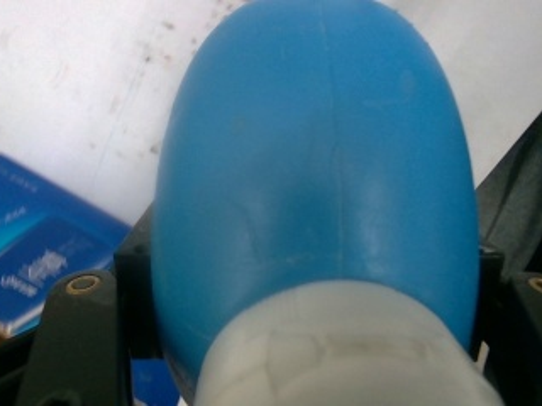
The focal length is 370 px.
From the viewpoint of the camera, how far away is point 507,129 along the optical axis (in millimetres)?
298

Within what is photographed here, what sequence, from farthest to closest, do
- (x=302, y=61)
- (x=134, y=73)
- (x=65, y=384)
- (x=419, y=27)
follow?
(x=134, y=73) → (x=419, y=27) → (x=302, y=61) → (x=65, y=384)

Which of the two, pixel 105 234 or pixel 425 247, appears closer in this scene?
pixel 425 247

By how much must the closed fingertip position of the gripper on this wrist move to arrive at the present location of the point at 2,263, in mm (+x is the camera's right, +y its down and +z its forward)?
(-180, 32, 118)

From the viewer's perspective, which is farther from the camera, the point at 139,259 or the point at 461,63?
the point at 461,63

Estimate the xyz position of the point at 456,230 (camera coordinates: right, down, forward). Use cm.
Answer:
(3.3, 0.5, 6.8)

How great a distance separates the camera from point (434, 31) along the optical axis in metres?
0.277

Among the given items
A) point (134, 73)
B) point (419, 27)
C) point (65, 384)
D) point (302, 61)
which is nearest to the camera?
point (65, 384)

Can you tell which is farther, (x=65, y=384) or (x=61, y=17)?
(x=61, y=17)

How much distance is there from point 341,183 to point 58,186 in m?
0.342

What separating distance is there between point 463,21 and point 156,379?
327mm

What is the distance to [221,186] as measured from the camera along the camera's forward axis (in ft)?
0.216

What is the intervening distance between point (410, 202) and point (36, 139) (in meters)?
0.354

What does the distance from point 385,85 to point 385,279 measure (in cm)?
3.6

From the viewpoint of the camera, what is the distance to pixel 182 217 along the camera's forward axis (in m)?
0.070

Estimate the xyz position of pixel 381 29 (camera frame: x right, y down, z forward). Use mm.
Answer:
(22, -35, 76)

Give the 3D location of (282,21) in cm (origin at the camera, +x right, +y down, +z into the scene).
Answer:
(0.2, -3.7, 7.5)

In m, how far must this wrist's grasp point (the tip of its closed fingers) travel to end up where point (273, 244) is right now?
0.051

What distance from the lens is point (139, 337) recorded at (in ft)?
0.261

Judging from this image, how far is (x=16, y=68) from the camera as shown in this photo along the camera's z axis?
11.85 inches

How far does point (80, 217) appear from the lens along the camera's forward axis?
1.031ft

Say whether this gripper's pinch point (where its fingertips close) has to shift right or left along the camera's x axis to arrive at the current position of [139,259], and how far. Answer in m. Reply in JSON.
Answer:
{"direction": "left", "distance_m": 0.032}

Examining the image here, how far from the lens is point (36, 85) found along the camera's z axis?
12.00 inches

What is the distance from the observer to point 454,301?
0.067 metres

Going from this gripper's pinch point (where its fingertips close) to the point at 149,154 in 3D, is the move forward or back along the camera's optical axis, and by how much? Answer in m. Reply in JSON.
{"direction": "forward", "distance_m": 0.206}

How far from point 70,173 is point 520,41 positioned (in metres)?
0.383

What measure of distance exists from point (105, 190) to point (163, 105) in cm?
9.8
